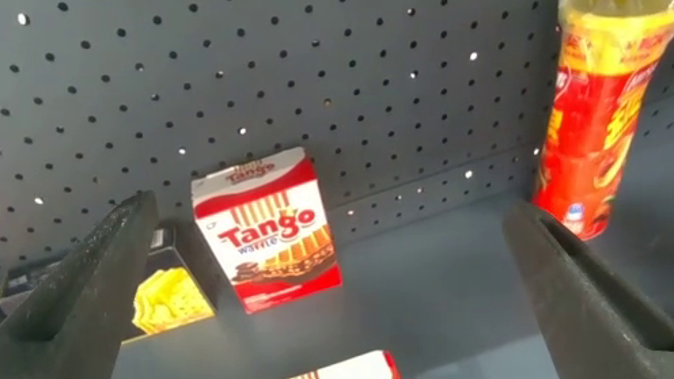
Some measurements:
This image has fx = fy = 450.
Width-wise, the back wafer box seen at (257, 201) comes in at 96 millimeters.
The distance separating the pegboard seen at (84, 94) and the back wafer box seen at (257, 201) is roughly 142 millimeters.
